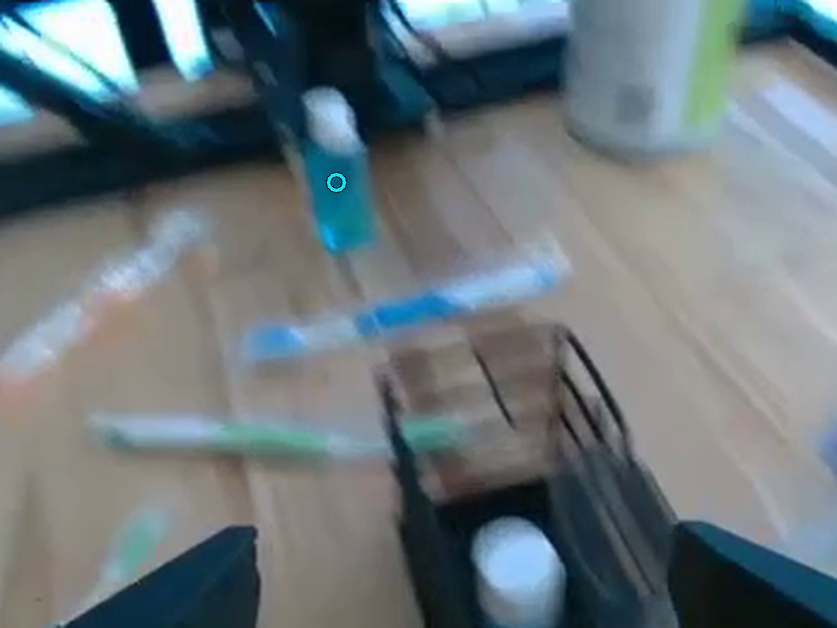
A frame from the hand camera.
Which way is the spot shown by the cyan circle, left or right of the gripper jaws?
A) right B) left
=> B)
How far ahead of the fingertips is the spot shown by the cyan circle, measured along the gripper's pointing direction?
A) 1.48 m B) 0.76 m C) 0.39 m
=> C)
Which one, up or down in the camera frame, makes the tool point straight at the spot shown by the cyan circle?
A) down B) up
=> B)
